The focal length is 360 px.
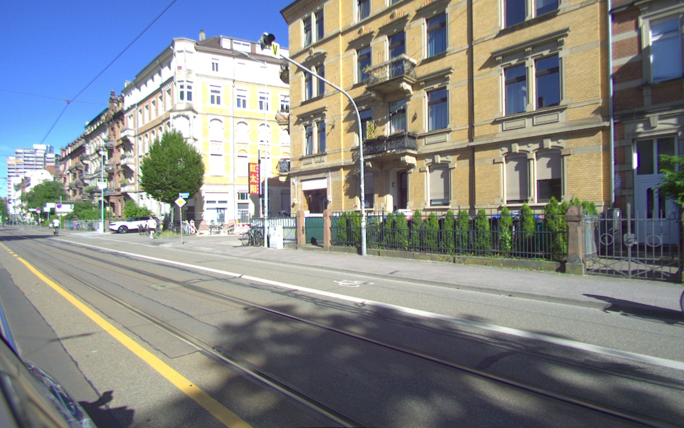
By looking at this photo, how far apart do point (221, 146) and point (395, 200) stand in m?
26.3

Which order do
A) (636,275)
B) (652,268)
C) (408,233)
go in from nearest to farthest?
(636,275) < (652,268) < (408,233)

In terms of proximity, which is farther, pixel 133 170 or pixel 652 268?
pixel 133 170

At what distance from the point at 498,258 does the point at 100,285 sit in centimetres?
1002

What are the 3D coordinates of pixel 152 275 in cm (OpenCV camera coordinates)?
(-509, 169, 982)

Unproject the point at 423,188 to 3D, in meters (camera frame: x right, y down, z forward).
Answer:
(4.37, -1.19, 17.85)

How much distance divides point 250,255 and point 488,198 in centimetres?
1044

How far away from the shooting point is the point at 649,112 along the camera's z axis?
11.9 meters

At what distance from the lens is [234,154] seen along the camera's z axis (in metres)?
40.5

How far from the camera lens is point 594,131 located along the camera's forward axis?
12.8m

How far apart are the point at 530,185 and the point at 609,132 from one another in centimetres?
304

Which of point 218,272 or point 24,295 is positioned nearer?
point 24,295

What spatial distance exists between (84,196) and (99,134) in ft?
41.5

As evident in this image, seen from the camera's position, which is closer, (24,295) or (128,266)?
(24,295)

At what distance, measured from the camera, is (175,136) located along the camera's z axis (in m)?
32.8

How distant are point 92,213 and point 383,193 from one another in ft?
149

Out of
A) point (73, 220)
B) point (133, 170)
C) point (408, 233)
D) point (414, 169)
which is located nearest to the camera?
point (408, 233)

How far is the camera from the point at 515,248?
9.40 meters

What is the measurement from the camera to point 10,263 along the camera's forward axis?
13.4 m

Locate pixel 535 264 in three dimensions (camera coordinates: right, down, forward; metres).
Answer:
(4.93, 1.25, 8.80)

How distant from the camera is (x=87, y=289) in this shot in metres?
7.82

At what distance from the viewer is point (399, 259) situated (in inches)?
459

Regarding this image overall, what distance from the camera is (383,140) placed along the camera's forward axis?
722 inches
